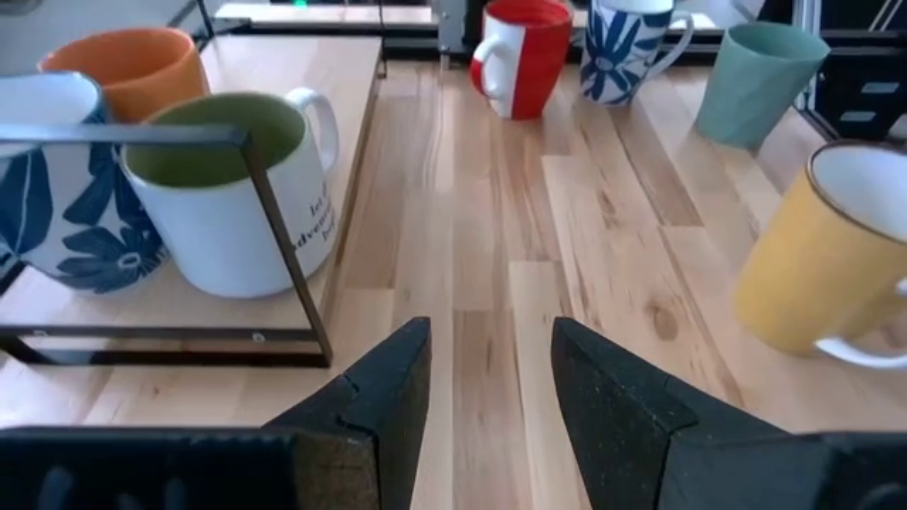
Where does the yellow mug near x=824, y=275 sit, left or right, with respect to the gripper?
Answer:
I'm going with right.
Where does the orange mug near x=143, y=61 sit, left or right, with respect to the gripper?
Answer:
I'm going with left.
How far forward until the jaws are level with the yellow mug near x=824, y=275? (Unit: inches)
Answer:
Looks like 5.8in.
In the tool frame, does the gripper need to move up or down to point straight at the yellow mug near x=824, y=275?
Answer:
You'd move down.
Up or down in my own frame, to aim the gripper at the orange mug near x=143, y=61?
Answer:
Go up.
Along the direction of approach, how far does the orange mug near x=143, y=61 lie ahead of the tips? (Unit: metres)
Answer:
About 0.252m.
